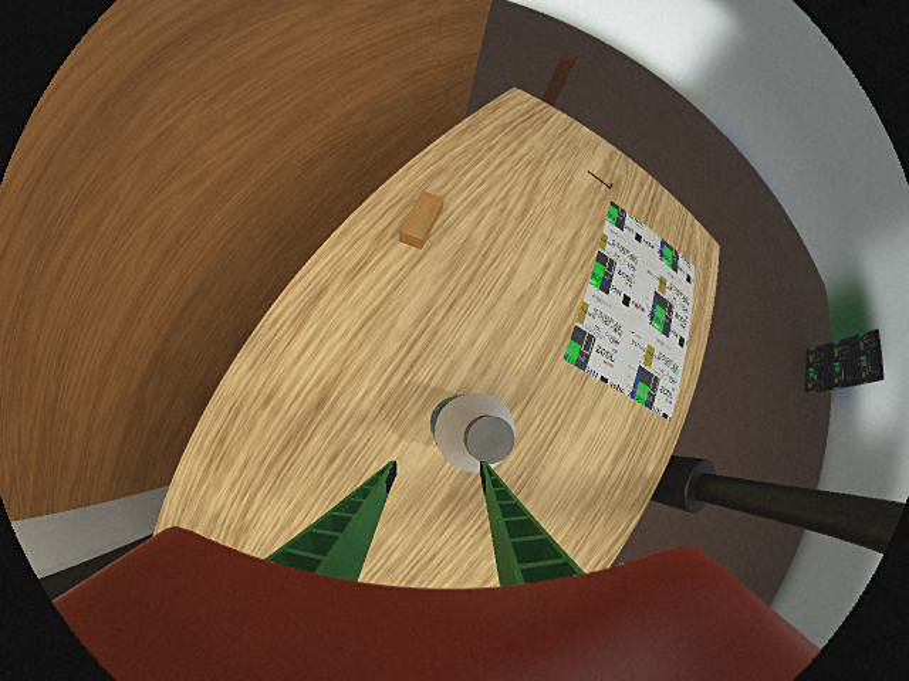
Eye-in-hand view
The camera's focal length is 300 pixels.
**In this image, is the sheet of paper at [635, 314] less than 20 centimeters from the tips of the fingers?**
No.

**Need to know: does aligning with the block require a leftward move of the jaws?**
Yes.

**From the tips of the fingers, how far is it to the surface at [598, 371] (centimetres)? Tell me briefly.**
Roughly 27.0 centimeters.

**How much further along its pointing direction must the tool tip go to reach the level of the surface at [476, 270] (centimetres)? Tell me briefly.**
19.1 centimeters forward.

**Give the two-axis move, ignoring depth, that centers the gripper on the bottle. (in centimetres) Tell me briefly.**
2.5 centimeters right and 1.7 centimeters up, then it's aligned.

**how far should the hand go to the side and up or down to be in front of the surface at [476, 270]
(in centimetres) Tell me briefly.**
I'd say 3.6 centimeters right and 15.8 centimeters up.

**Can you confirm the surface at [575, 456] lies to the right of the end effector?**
Yes.

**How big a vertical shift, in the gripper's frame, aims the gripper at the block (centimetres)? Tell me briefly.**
21.4 centimeters up relative to the gripper axis.

